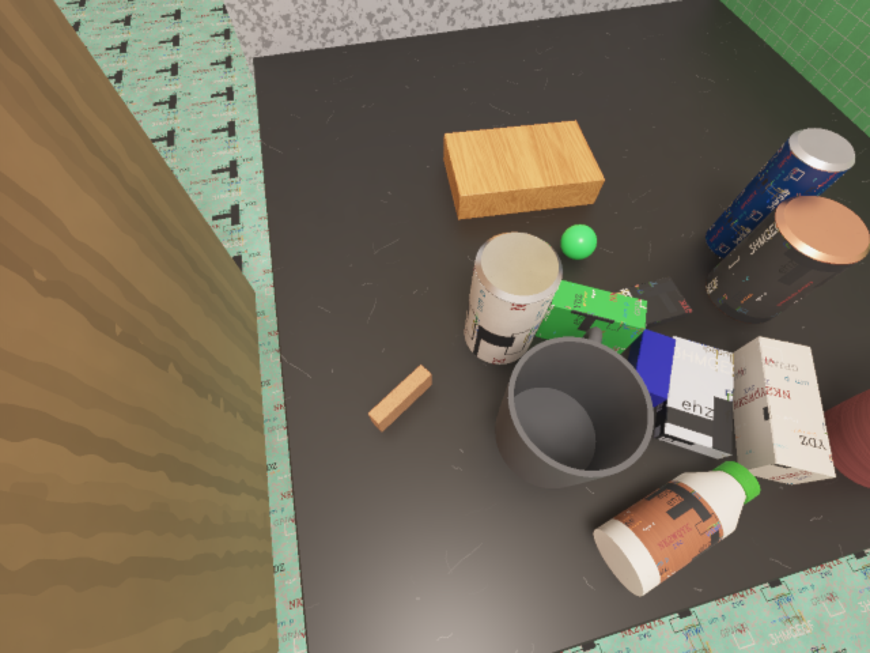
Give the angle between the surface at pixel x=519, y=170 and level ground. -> roughly 0°
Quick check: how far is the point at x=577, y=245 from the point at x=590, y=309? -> roughly 10.3 cm
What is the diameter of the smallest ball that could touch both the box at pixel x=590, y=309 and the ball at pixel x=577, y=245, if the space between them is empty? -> roughly 6.9 cm
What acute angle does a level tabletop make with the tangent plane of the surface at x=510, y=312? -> roughly 90°
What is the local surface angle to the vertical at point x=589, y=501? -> roughly 90°
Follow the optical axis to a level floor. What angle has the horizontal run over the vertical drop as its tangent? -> roughly 28°
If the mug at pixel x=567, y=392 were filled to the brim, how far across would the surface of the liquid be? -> roughly 9.2 cm
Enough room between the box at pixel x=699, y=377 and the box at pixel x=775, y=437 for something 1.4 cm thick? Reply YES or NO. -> NO
